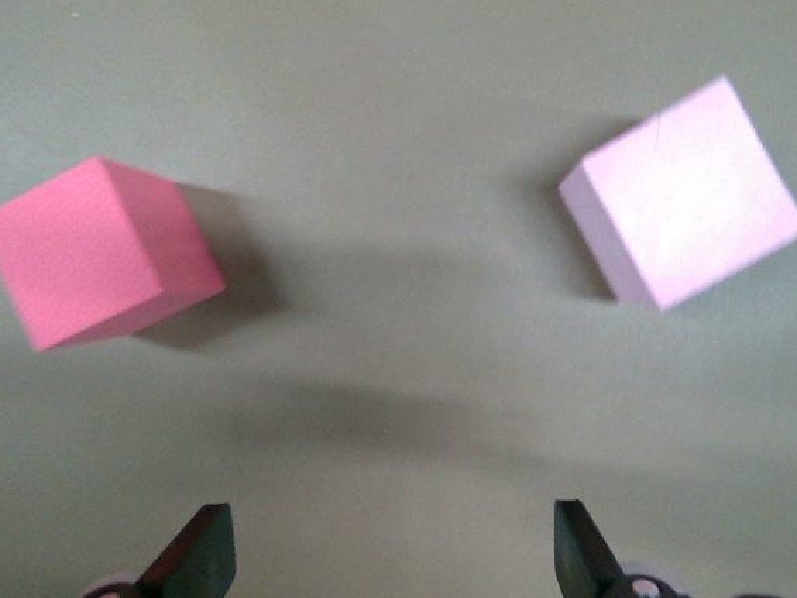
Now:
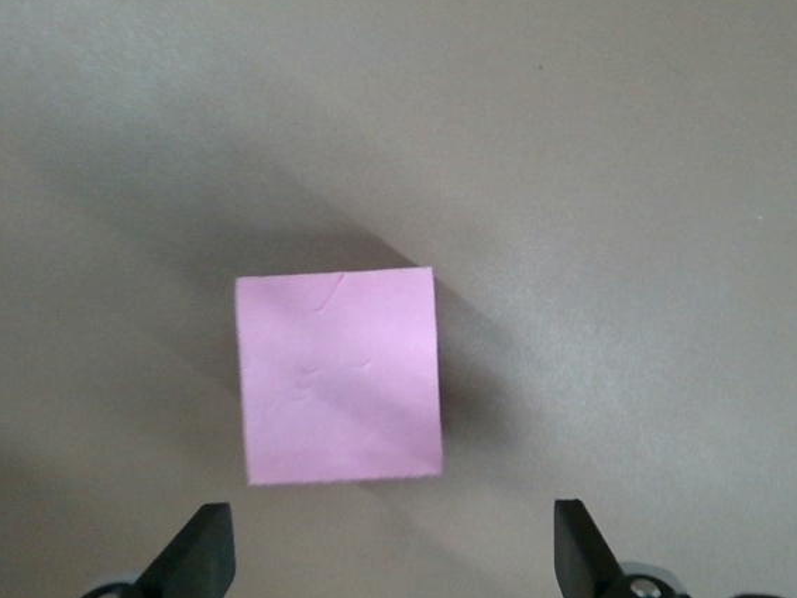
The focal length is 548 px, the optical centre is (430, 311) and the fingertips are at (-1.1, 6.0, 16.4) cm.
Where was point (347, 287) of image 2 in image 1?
[670, 126]
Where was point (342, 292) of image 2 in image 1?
[665, 135]
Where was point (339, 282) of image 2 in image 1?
[660, 124]
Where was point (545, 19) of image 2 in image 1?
out of view
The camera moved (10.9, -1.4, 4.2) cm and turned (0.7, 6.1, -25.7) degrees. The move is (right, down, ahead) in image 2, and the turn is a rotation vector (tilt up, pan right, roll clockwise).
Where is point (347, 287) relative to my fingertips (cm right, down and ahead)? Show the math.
Match in image 1: (670, 126)
Lens distortion: small
Corrected for the turn = (670, 126) rotated by (-0.7, -6.1, 25.7) degrees = (656, 245)
Shift in x = 656 - 347 = 309 px
Pixels from centre = 656 - 430 = 226 px
Depth = (focal length * move right - pixels from centre * move ahead) / shift = (548 * 10.9 - 226 * 4.2) / 309 = (5973.2 - 949.2) / 309 = 5024 / 309 = 16.3 cm
Right of the camera = (x - centre x) * depth / focal length = (347 - 430) * 16.3 / 548 = -2.5 cm
Down from the camera = (y - centre y) * depth / focal length = (287 - 311) * 16.3 / 548 = -0.7 cm
Offset = (right, down, depth) - fingertips = (-2.5, -0.7, 16.3) - (-1.1, 6.0, 16.4) = (-1.4, -6.7, -0.1) cm
Between the fingers? no
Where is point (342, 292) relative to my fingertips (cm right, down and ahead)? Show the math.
Match in image 1: (665, 135)
Lens distortion: small
Corrected for the turn = (665, 135) rotated by (-0.7, -6.1, 25.7) degrees = (648, 251)
Shift in x = 648 - 342 = 306 px
Pixels from centre = 648 - 430 = 218 px
Depth = (focal length * move right - pixels from centre * move ahead) / shift = (548 * 10.9 - 218 * 4.2) / 306 = (5973.2 - 915.6) / 306 = 5057.6 / 306 = 16.5 cm
Right of the camera = (x - centre x) * depth / focal length = (342 - 430) * 16.5 / 548 = -2.6 cm
Down from the camera = (y - centre y) * depth / focal length = (292 - 311) * 16.5 / 548 = -0.6 cm
Offset = (right, down, depth) - fingertips = (-2.6, -0.6, 16.5) - (-1.1, 6.0, 16.4) = (-1.5, -6.6, 0.1) cm
Between the fingers? no
